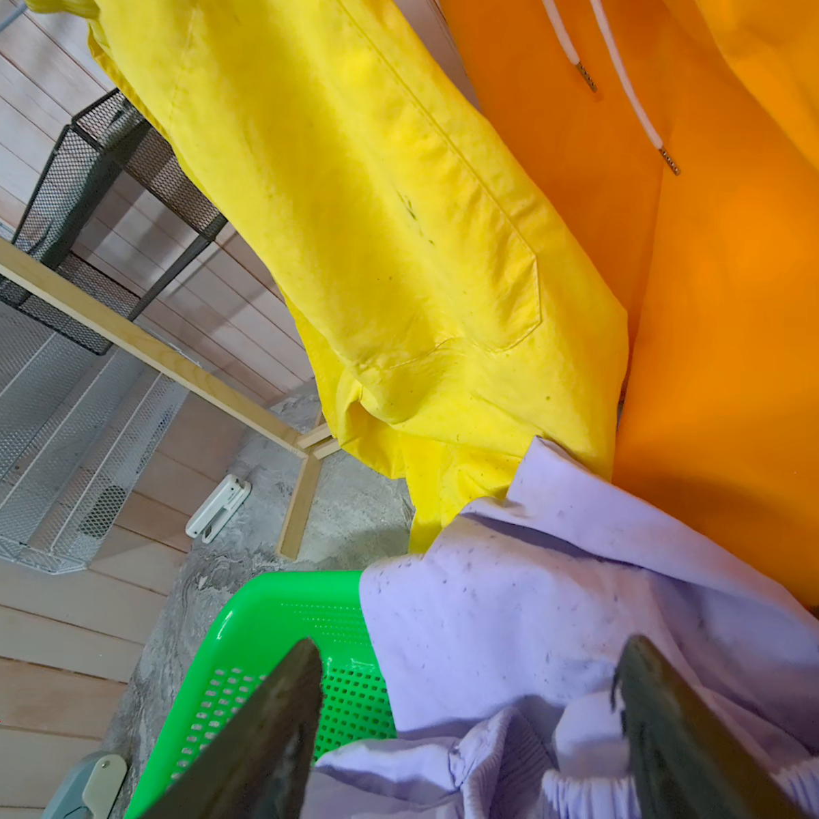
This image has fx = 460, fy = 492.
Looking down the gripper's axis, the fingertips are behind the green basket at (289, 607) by 8.1 inches.
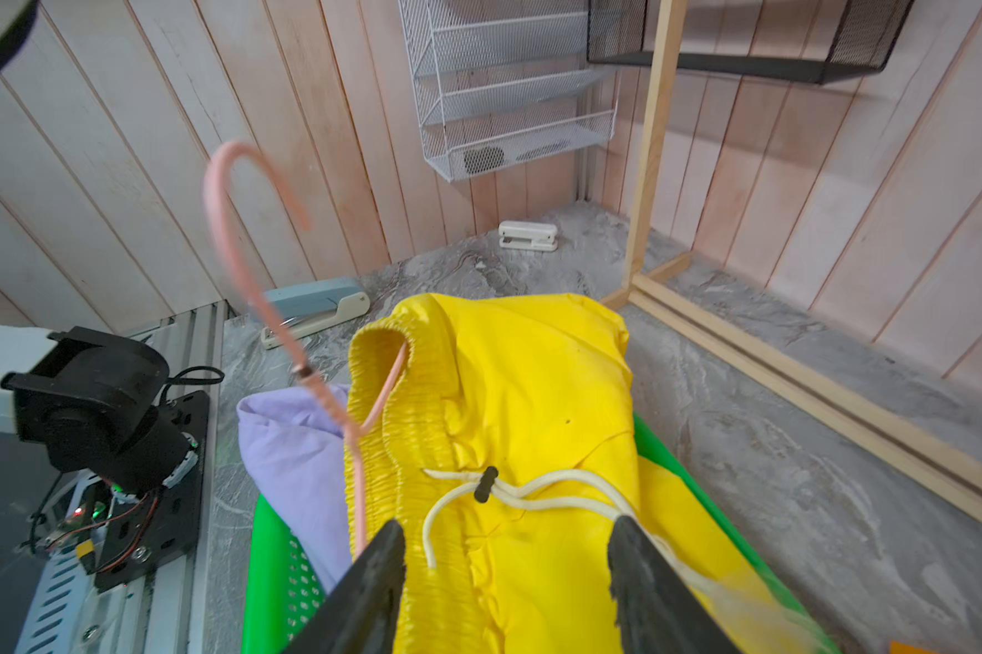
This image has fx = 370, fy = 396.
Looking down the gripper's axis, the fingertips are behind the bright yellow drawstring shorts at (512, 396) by 6.1 inches.
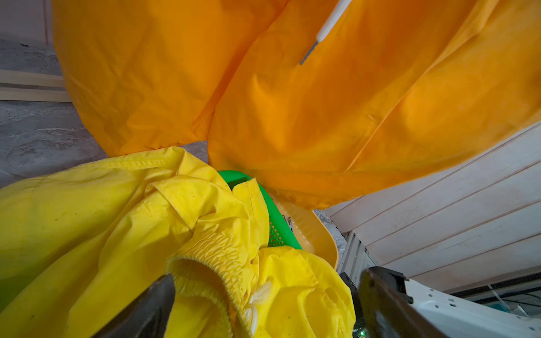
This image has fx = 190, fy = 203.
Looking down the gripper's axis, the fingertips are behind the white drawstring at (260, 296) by 3.3 inches.
